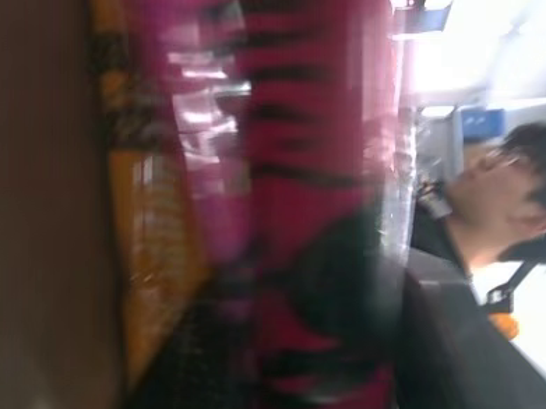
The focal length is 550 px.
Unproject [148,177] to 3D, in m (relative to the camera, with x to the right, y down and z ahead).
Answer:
(-0.023, -0.005, 0.101)

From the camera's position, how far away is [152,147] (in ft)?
0.324

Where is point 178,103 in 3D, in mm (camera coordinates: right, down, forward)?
(-12, -13, 73)

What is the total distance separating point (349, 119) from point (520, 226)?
0.894 metres

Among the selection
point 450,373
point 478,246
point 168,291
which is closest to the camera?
point 450,373

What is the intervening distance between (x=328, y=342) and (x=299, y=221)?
0.056ft

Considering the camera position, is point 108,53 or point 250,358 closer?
point 250,358

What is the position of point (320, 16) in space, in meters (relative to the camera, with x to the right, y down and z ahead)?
(0.006, -0.022, 0.067)

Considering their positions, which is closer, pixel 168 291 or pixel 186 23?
pixel 186 23

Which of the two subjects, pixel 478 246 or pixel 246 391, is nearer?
pixel 246 391

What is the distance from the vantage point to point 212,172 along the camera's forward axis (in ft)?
0.241

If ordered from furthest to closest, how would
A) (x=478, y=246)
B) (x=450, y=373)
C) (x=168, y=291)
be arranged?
(x=478, y=246) → (x=168, y=291) → (x=450, y=373)

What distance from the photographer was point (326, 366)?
7.4 centimetres

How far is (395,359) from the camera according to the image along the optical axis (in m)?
0.078

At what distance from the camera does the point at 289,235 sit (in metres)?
0.072

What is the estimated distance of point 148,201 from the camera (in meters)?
0.102

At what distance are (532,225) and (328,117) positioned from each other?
2.940 feet

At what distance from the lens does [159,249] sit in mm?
102

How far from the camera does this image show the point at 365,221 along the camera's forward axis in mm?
72

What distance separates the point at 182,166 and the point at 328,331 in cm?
3.0

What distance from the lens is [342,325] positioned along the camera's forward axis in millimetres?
73
